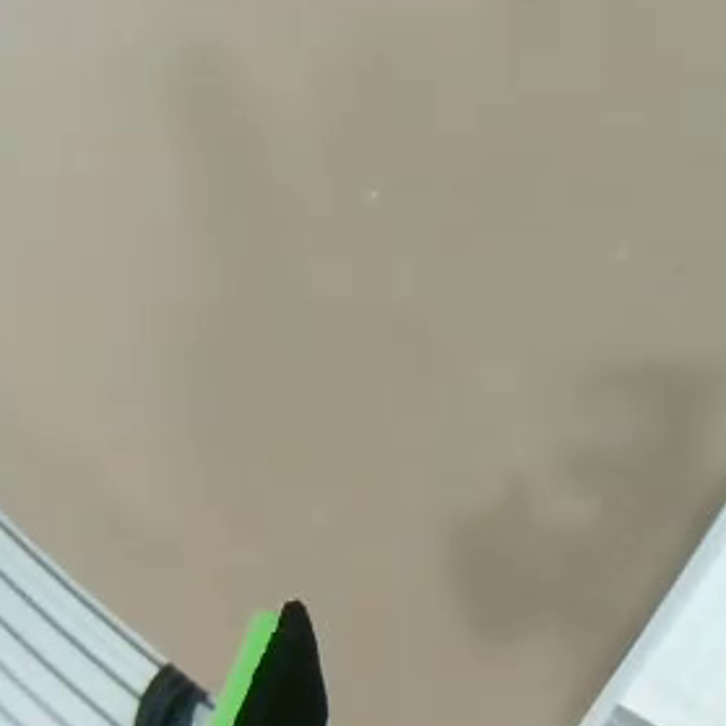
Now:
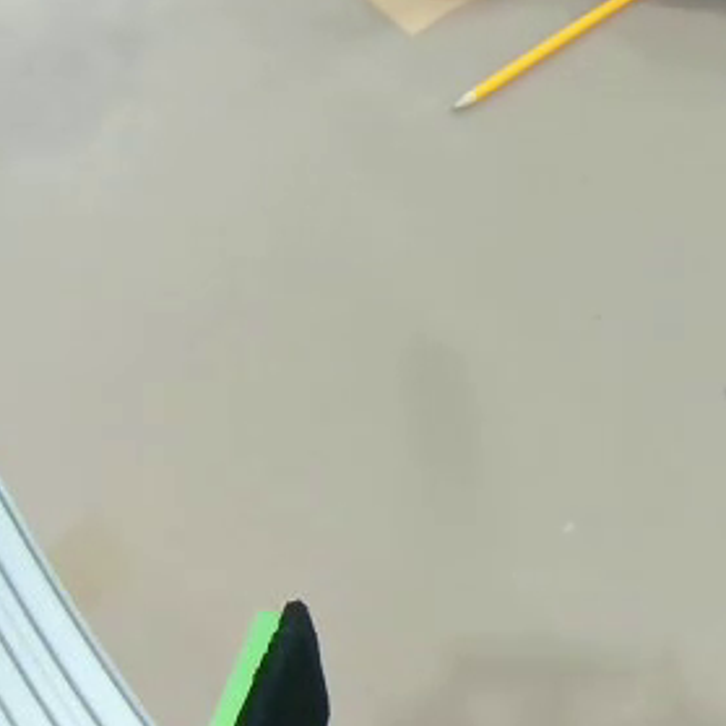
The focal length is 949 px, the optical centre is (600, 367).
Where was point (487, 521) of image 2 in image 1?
[289, 214]
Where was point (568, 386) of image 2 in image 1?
[343, 41]
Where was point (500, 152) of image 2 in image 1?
out of view
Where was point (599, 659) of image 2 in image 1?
[444, 331]
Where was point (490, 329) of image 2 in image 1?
[249, 11]
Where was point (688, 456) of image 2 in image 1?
[492, 76]
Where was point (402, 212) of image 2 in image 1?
out of view
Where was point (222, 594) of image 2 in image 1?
[57, 384]
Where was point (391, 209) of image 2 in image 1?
out of view
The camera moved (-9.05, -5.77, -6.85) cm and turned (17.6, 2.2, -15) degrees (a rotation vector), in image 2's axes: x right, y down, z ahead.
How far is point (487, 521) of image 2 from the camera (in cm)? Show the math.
Match in image 1: (289, 214)
Lens distortion: too large to triangulate
Depth by eye ~ 47.3 cm
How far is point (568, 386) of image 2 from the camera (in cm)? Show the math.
Match in image 1: (343, 41)
Lens distortion: too large to triangulate
Depth by eye ~ 50.0 cm
